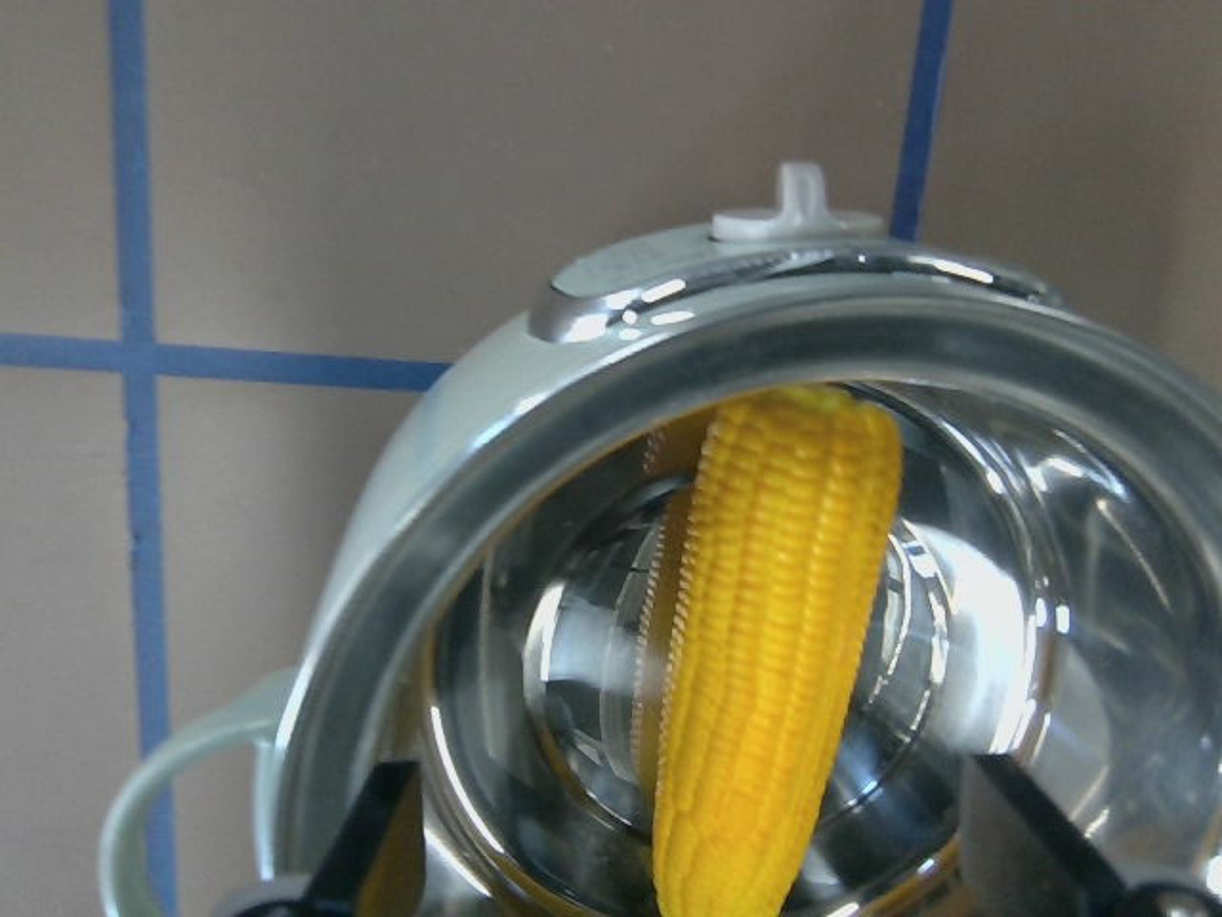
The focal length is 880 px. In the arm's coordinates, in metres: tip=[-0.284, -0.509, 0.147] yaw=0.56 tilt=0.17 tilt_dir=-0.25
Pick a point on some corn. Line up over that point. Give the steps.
Corn: pixel (795, 491)
Where the gripper would land: (618, 582)
Gap right in the picture ≈ 0.039 m
Gap up in the picture ≈ 0.037 m
Picture right, in the arm's axes = (cos(yaw), sin(yaw)) = (cos(0.56), sin(0.56)) = (0.847, 0.531)
Picture up, in the arm's axes = (-sin(yaw), cos(yaw)) = (-0.531, 0.847)
Move = gap right × picture right + gap up × picture up = 0.039 × (0.847, 0.531) + 0.037 × (-0.531, 0.847) = (0.013, 0.052) m
Goal = tip + move = (-0.284, -0.509) + (0.013, 0.052) = (-0.271, -0.457) m
Distance to move = √(0.013² + 0.052²) = 0.054 m
Lined up before moving (within 0.02 m)? 0.054 ≥ 0.02, so no
